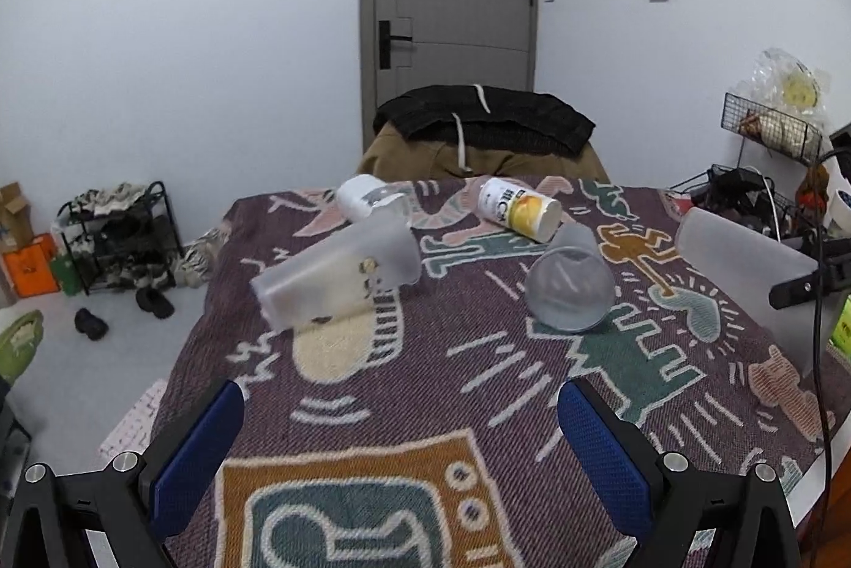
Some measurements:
<question>Which sits closer to the camera, the chair or the tabletop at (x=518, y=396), in this frame?</question>
<answer>tabletop</answer>
<question>Before I go further, how long is the frosted cup in centimeters? Round it. Just the number.</question>
<answer>16</answer>
<question>Which of these two is further from the camera: the shoe rack, the yellow-labelled can?</question>
<answer>shoe rack</answer>
